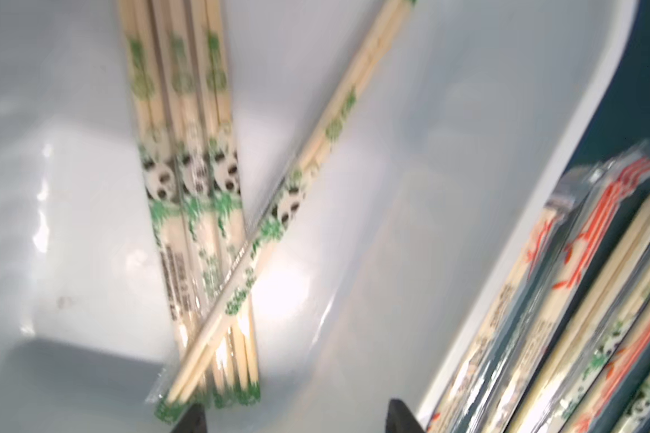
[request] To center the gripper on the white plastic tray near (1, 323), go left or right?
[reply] left
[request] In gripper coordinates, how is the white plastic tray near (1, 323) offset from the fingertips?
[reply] Left: 12.4 cm, down: 3.0 cm and forward: 5.2 cm.
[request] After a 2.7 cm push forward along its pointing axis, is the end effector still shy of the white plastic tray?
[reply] Yep.
